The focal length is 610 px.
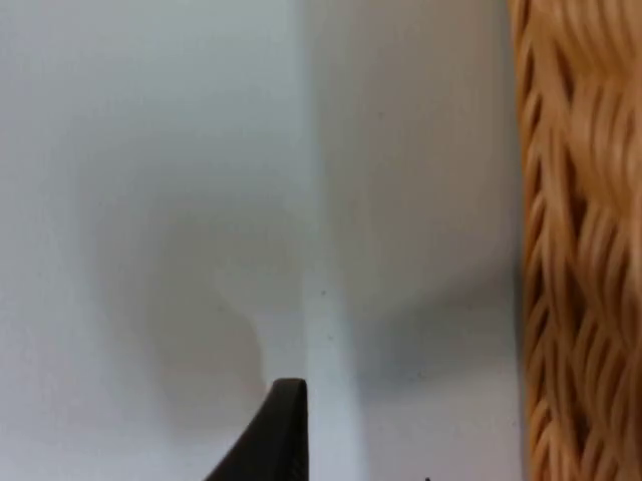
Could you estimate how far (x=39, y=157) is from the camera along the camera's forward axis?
0.104m

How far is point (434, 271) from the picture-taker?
5.39 inches

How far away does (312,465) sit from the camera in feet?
0.444

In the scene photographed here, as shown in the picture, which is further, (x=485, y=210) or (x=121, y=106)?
(x=485, y=210)

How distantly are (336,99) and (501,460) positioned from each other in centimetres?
9.7

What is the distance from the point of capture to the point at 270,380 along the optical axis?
12.8 centimetres

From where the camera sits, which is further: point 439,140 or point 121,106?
point 439,140

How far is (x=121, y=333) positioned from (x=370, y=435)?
2.36 inches

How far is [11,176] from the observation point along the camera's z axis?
103mm

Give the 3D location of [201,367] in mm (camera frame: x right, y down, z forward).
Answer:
(-24, 23, 122)

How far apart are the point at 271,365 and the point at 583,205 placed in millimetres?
67

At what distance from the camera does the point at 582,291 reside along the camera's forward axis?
4.37 inches

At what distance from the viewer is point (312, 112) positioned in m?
0.121

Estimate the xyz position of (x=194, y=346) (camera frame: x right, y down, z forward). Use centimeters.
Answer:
(-2.5, 1.8, 12.0)

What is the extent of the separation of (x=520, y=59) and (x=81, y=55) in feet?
0.254

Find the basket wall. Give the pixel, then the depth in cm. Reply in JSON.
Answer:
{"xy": [582, 242], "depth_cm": 10.8}

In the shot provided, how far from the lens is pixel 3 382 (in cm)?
10.9
